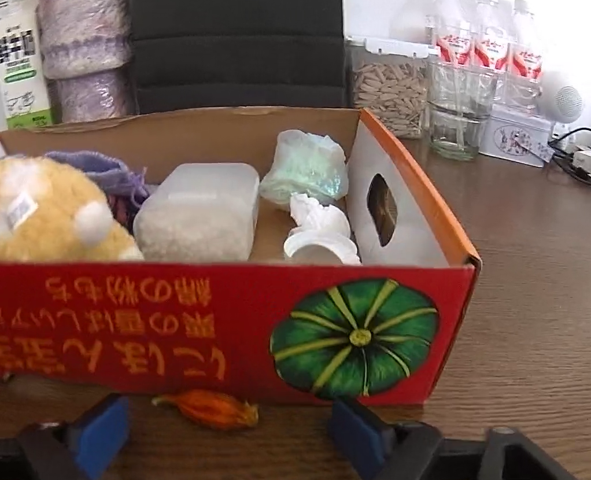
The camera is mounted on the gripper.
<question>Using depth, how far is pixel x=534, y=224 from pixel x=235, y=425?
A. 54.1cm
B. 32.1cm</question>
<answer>B</answer>
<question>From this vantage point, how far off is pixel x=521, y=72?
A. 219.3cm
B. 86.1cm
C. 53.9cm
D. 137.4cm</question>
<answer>C</answer>
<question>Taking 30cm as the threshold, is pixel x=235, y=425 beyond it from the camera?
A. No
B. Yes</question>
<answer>A</answer>
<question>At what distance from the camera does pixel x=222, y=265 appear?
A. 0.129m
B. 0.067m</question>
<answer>A</answer>
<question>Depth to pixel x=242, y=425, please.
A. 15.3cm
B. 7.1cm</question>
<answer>A</answer>
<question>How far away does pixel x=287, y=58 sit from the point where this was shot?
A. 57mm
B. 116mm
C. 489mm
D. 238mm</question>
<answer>C</answer>
